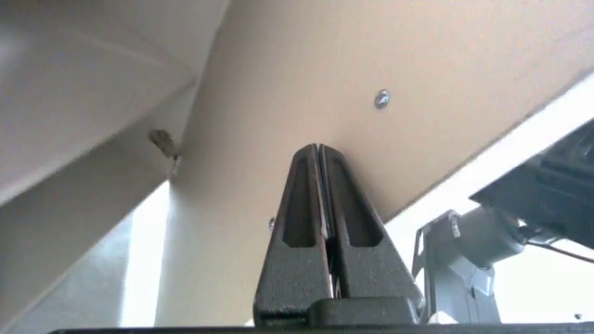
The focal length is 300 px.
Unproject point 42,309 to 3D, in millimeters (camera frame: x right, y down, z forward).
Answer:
(-466, 255, 547)

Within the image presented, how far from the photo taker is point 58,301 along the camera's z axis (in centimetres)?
56.7

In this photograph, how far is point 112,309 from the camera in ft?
2.016

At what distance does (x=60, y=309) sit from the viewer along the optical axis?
1.852ft

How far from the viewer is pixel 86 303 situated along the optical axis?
0.594 meters

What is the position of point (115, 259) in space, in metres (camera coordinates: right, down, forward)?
(-0.399, 0.196, 0.660)

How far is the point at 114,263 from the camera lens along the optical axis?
2.155 feet

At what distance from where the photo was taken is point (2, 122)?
26.9cm

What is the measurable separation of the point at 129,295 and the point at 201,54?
52.8cm

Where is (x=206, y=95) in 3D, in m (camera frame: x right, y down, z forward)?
(-0.143, -0.120, 0.480)

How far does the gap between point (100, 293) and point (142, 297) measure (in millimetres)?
81

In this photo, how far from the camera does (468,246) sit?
1.443ft

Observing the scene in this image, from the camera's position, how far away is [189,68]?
496 mm

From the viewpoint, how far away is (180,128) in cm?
58.5

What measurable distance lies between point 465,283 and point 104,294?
674 millimetres
